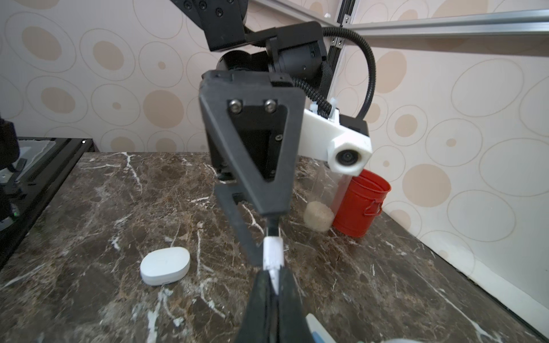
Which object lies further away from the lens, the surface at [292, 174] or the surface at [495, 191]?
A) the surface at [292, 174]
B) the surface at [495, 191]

B

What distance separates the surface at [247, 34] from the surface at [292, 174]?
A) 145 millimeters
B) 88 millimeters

A

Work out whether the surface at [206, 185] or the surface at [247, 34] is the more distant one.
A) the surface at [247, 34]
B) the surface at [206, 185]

B

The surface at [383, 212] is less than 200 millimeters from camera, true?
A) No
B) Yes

A

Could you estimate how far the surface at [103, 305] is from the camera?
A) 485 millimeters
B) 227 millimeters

B

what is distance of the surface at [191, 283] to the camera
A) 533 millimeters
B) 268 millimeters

B

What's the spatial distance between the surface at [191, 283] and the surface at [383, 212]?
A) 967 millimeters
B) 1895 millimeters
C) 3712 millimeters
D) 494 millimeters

D

